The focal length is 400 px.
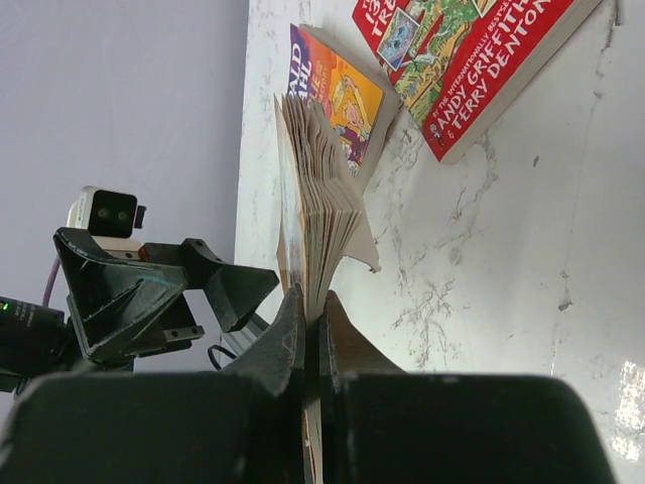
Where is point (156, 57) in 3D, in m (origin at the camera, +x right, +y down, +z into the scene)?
(-0.279, -0.315, 0.665)

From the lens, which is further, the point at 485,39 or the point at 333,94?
the point at 333,94

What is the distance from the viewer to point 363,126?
0.35 m

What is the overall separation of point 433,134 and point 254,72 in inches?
18.11

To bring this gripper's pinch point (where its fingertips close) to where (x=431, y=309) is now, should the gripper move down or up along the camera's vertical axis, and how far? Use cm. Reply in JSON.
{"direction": "down", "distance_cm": 3.2}

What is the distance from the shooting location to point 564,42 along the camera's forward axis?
223mm

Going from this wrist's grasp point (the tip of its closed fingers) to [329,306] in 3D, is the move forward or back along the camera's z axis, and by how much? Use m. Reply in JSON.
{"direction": "back", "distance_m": 0.025}

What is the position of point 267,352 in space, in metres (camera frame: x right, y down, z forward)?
(-0.012, 0.025, 0.088)

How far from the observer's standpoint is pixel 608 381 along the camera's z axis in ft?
0.67

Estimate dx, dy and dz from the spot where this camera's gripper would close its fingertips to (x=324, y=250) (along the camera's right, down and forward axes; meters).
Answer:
(0.003, -0.018, -0.022)

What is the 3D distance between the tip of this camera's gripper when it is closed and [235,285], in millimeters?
201

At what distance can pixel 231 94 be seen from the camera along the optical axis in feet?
2.42

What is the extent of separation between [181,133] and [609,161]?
0.66m

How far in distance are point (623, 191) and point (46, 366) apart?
0.41m

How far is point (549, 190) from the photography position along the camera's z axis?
0.23 m

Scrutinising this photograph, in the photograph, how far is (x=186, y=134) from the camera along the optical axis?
2.331ft

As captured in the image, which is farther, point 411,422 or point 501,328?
point 501,328

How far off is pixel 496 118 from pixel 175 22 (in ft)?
2.05

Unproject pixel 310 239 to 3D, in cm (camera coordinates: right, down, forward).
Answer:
(-0.3, -0.1, 12.7)

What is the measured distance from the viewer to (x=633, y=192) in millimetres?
195

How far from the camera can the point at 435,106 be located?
0.29 meters

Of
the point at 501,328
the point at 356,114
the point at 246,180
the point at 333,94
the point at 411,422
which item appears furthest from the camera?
the point at 246,180

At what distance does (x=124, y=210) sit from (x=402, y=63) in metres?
0.27

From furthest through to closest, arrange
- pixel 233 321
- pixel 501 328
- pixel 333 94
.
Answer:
pixel 333 94
pixel 233 321
pixel 501 328

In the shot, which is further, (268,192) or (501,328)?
(268,192)

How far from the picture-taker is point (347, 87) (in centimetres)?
37.0

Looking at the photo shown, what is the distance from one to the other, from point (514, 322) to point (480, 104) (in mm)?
141
